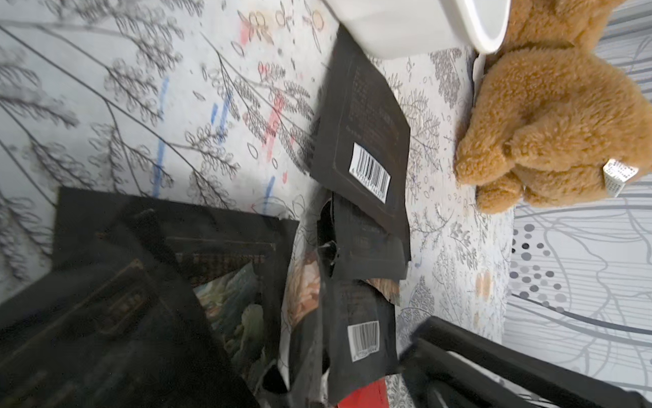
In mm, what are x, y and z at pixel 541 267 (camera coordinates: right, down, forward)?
(369, 105, 629)

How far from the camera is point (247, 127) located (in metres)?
0.138

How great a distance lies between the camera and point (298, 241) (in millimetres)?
164

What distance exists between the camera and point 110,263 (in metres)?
0.093

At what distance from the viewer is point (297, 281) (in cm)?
13.1

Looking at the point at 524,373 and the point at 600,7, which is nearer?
the point at 524,373

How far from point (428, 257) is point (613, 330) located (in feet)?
1.486

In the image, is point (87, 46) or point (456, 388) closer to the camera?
point (87, 46)

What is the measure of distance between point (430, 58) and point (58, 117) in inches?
10.80

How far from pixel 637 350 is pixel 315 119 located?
0.636 metres

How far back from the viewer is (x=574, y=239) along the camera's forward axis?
24.22 inches

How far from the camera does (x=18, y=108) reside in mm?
79

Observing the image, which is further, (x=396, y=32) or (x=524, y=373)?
(x=396, y=32)

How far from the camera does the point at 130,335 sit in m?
0.093

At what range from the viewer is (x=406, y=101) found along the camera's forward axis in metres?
0.260

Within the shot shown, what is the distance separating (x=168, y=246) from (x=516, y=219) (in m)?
0.692

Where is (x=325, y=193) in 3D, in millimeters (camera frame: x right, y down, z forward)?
(-1, -5, 182)

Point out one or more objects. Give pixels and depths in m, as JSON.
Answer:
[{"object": "black barcode tea bag", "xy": [362, 341], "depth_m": 0.184}]
